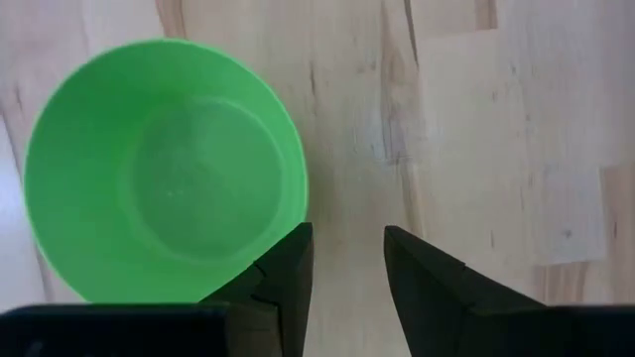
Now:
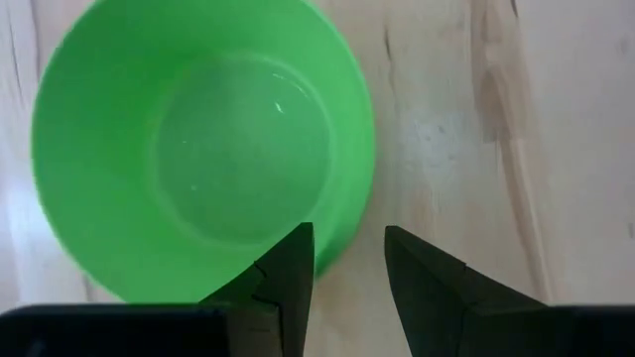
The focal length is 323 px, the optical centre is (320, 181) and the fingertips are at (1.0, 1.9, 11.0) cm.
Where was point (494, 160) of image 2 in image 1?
[395, 180]
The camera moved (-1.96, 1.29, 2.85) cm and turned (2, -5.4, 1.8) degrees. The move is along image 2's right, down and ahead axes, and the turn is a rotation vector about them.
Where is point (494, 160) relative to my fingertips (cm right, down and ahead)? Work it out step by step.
Match in image 1: (395, 180)
Lens distortion: small
With the camera's turn undone = (395, 180) rotated by (-2, 5.4, -1.8) degrees = (428, 189)
Shift in x = 428 - 494 = -66 px
Pixels from centre = 428 - 320 = 108 px
Depth = (focal length * move right - pixels from centre * move ahead) / shift = (323 * (-1.96) - 108 * 2.85) / (-66) = (-633.08 - 307.8) / (-66) = -940.88 / (-66) = 14.3 cm
Right of the camera = (x - centre x) * depth / focal length = (494 - 320) * 14.3 / 323 = 7.7 cm
Down from the camera = (y - centre y) * depth / focal length = (160 - 181) * 14.3 / 323 = -0.9 cm
Offset = (right, down, depth) - fingertips = (7.7, -0.9, 14.3) - (1.0, 1.9, 11.0) = (6.7, -2.8, 3.3) cm
Between the fingers? no
